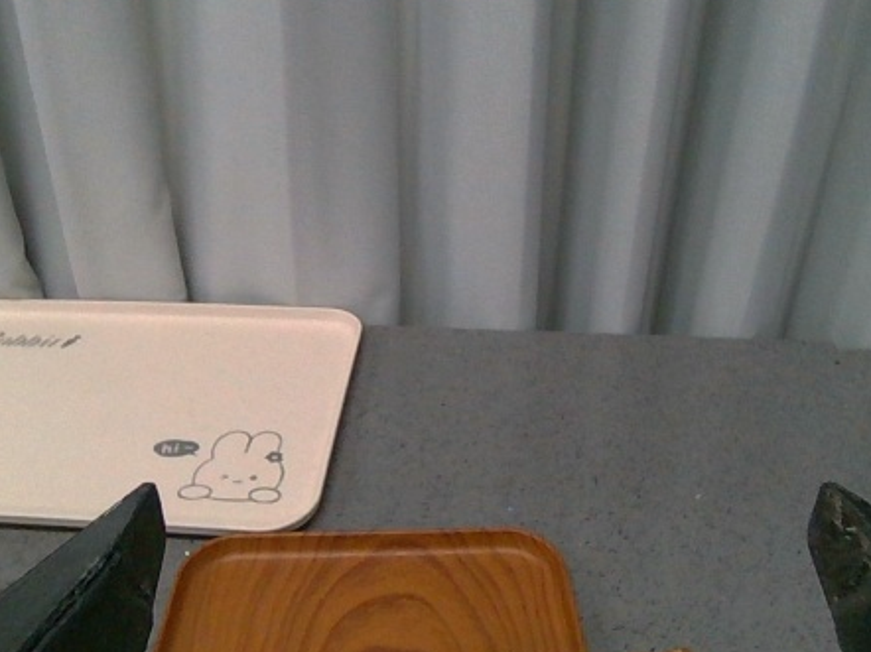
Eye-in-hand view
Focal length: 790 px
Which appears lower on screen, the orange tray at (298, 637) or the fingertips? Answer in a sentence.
In the photo, the orange tray at (298, 637) appears lower than the fingertips.
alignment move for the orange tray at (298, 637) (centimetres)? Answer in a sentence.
To point right at the orange tray at (298, 637), I need to shift 6.6 cm left and 28.0 cm down.
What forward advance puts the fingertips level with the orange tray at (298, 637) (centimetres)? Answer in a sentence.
To be level with the orange tray at (298, 637), the gripper must still advance 20.0 cm.
